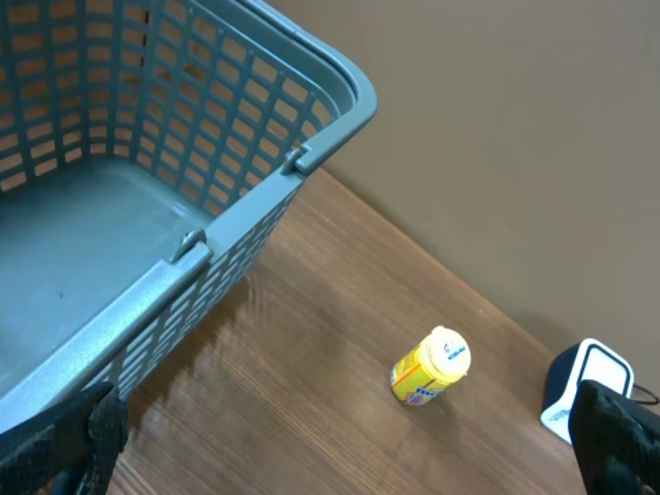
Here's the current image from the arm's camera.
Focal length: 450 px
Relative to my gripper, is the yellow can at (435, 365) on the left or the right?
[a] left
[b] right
b
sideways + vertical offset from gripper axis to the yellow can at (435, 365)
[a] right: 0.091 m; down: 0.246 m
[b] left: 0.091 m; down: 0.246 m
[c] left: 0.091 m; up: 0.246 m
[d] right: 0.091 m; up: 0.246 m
a
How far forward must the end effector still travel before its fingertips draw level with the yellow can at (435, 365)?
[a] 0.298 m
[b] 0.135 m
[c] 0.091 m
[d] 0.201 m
a
